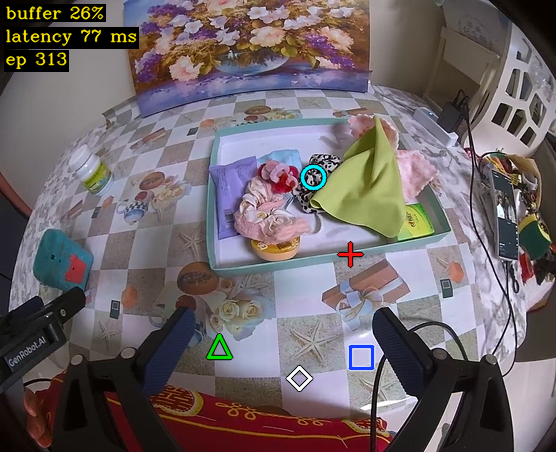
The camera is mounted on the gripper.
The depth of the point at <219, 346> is 0.197 m.
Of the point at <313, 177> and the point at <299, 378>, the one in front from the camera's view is the point at <299, 378>.
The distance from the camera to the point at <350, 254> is 0.212 m.
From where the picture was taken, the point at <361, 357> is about 0.187 m away.
